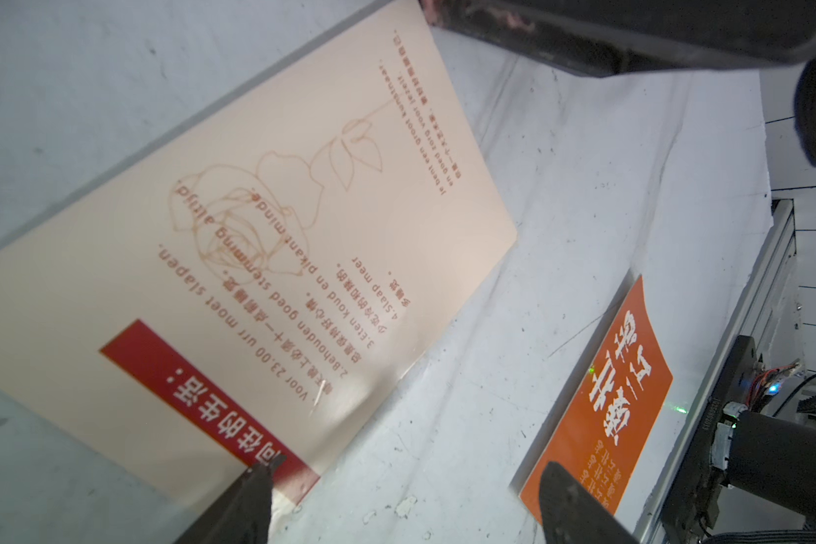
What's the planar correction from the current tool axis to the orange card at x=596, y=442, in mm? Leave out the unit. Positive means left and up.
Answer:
-118, -73
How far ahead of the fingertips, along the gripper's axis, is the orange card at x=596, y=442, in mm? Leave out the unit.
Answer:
71
